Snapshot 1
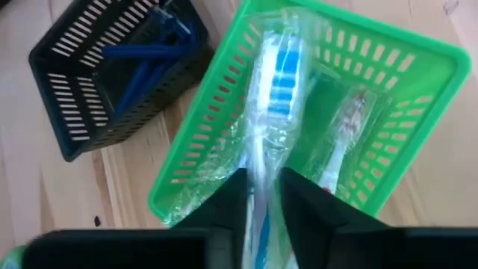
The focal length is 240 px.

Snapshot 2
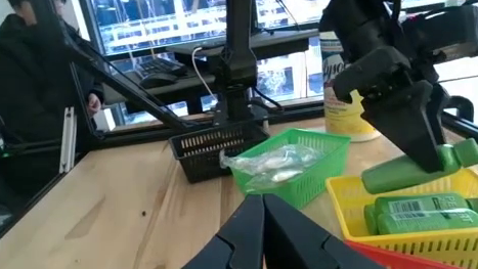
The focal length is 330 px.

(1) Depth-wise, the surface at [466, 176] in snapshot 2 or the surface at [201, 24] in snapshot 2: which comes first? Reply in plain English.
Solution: Comparing the surface at [466, 176] in snapshot 2 with the surface at [201, 24] in snapshot 2, the nearer to the camera is the surface at [466, 176] in snapshot 2.
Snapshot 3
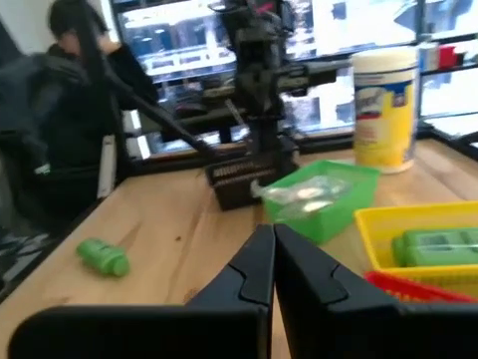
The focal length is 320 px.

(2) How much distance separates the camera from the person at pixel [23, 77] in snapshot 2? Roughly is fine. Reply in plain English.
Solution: In camera coordinates, the person at pixel [23, 77] in snapshot 2 has a depth of 904mm.
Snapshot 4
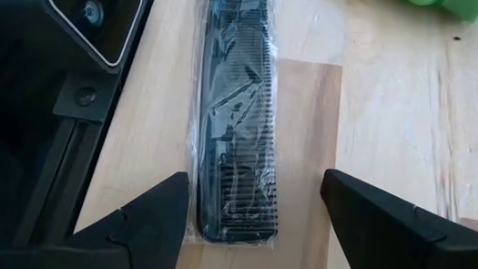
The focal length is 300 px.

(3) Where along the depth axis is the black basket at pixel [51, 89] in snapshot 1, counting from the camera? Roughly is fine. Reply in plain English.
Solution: Measured from the camera, the black basket at pixel [51, 89] in snapshot 1 is 216mm away.
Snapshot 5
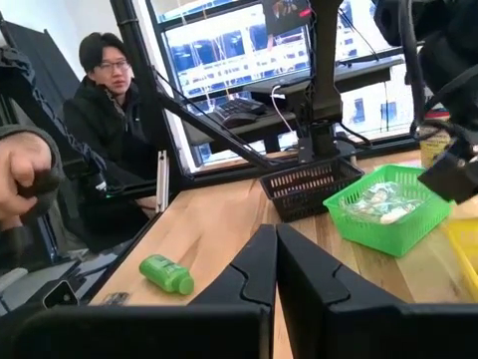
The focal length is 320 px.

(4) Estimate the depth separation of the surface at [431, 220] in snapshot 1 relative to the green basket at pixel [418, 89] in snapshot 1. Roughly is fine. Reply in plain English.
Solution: Taking the green basket at pixel [418, 89] in snapshot 1 as the reference, the surface at [431, 220] in snapshot 1 is farther away by 32mm.
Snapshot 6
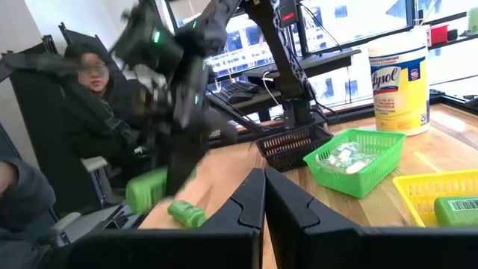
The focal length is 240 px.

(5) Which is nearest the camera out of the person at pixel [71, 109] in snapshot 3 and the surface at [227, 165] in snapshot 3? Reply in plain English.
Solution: Of the person at pixel [71, 109] in snapshot 3 and the surface at [227, 165] in snapshot 3, the lower depth value goes to the surface at [227, 165] in snapshot 3.
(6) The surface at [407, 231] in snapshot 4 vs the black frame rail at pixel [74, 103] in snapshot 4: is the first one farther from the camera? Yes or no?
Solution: no
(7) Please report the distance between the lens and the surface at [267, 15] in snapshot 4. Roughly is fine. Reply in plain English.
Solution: The z-distance from the camera to the surface at [267, 15] in snapshot 4 is 126mm.
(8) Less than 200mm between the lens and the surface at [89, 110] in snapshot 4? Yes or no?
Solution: yes
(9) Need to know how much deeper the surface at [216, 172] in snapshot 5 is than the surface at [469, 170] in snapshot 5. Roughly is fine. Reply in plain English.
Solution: From the viewpoint, the surface at [216, 172] in snapshot 5 is farther than the surface at [469, 170] in snapshot 5 by approximately 615mm.
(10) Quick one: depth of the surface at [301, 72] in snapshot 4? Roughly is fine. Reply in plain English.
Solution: The photo places the surface at [301, 72] in snapshot 4 at a depth of 124mm.
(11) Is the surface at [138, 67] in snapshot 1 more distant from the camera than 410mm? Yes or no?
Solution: no
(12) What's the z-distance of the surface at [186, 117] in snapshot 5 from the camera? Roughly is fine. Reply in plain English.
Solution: The surface at [186, 117] in snapshot 5 has a depth from the camera of 768mm.
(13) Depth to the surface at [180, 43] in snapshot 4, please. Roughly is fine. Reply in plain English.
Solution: Judging by eye, the surface at [180, 43] in snapshot 4 is 128mm from the camera.
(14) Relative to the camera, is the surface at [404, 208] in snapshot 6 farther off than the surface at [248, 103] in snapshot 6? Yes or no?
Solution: no
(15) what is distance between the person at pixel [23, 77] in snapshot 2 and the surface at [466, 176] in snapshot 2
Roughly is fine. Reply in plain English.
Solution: The surface at [466, 176] in snapshot 2 lies at a distance from the person at pixel [23, 77] in snapshot 2 of about 1017mm.
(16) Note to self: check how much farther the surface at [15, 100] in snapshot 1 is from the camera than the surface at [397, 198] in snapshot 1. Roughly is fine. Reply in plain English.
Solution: Along the depth axis, the surface at [15, 100] in snapshot 1 lies beyond the surface at [397, 198] in snapshot 1 by 177mm.
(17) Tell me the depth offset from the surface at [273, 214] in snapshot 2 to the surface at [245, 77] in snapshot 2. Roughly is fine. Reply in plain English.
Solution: The additional distance from the camera to the surface at [245, 77] in snapshot 2, beyond the surface at [273, 214] in snapshot 2, is 604mm.
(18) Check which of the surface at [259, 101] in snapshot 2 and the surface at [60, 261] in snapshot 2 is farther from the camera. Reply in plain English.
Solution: When the surface at [259, 101] in snapshot 2 and the surface at [60, 261] in snapshot 2 are compared by camera distance, the farther is the surface at [259, 101] in snapshot 2.
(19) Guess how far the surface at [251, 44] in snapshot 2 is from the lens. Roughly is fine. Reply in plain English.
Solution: The camera is separated from the surface at [251, 44] in snapshot 2 by 1236mm.
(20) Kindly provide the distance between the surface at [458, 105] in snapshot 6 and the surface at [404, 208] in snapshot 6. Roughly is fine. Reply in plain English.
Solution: The segment joining the surface at [458, 105] in snapshot 6 and the surface at [404, 208] in snapshot 6 has a length of 454mm.
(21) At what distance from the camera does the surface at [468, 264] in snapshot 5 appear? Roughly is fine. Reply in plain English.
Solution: Measured from the camera, the surface at [468, 264] in snapshot 5 is 271mm away.
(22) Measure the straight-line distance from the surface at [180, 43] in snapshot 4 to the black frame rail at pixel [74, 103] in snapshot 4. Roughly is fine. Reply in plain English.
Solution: Measured in 3D, the distance from the surface at [180, 43] in snapshot 4 to the black frame rail at pixel [74, 103] in snapshot 4 is 51mm.
